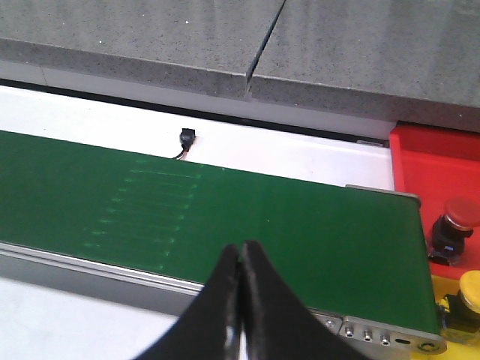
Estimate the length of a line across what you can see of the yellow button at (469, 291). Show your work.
Physical size ≈ 3.2 cm
Edge pixels: (469, 271), (469, 308)
Apparent size = 308 − 271 = 37 px
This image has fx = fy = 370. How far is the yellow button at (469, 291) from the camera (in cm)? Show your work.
Distance from the camera = focal length × physical size / apparent size = 370 × 3.2 / 37 = 32.0 cm
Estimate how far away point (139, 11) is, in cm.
68.5
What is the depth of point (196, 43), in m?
0.597
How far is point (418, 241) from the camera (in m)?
0.358
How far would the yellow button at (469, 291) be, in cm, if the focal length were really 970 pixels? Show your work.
Distance from the camera = focal length × physical size / apparent size = 970 × 3.2 / 37 = 83.9 cm
